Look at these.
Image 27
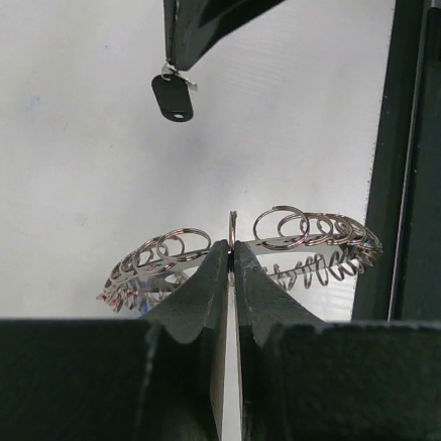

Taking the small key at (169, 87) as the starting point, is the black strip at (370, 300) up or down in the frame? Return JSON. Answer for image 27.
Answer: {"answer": "down"}
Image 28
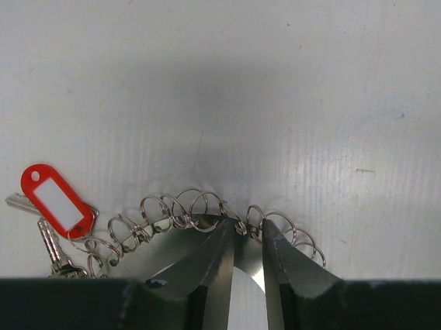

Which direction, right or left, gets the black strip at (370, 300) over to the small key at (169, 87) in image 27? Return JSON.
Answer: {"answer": "left"}
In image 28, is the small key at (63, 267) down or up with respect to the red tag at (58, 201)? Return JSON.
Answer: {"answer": "down"}
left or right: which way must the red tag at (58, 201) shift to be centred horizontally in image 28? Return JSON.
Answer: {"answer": "right"}
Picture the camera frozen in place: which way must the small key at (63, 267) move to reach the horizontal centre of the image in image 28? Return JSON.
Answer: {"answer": "right"}
